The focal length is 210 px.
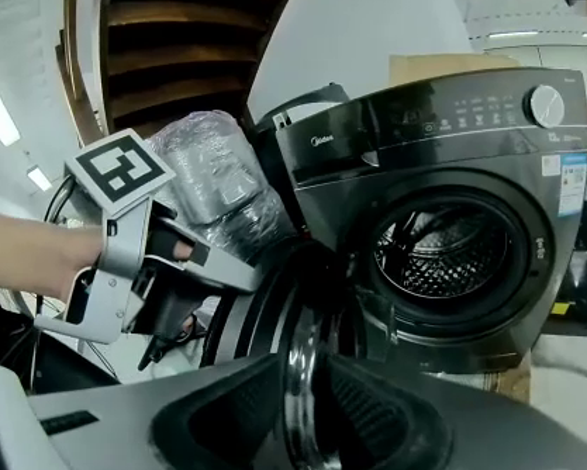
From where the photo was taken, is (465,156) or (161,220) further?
(465,156)

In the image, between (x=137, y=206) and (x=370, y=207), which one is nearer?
(x=137, y=206)

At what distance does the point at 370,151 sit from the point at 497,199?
0.239 meters

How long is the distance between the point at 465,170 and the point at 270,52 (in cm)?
181.4

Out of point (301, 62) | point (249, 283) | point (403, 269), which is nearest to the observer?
point (249, 283)

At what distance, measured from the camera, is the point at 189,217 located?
0.779 m

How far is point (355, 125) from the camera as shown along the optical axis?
335 mm

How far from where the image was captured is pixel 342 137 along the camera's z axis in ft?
1.173

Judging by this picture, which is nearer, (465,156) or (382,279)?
(465,156)

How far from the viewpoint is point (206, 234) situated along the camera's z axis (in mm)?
797

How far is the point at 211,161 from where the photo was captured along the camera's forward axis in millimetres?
781

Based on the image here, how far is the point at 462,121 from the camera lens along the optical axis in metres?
0.246

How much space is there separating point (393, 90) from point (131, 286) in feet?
1.321

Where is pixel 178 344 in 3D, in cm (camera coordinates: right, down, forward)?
(-76.8, 70.4, 121.3)

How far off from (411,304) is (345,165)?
1.410ft

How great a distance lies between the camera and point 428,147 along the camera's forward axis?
29.0 cm

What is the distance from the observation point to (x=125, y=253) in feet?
0.397

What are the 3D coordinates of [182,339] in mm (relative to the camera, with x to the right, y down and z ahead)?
(-722, 661, 1198)

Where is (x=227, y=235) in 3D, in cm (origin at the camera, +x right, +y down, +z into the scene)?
(-26.2, 0.2, 82.8)

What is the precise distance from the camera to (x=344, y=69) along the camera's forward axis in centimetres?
122.8

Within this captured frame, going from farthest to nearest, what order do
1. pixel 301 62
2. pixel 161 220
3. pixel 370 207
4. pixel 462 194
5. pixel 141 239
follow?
pixel 301 62 → pixel 370 207 → pixel 462 194 → pixel 161 220 → pixel 141 239

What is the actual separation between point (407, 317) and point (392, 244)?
0.380 meters

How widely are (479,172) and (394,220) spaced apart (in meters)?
0.176
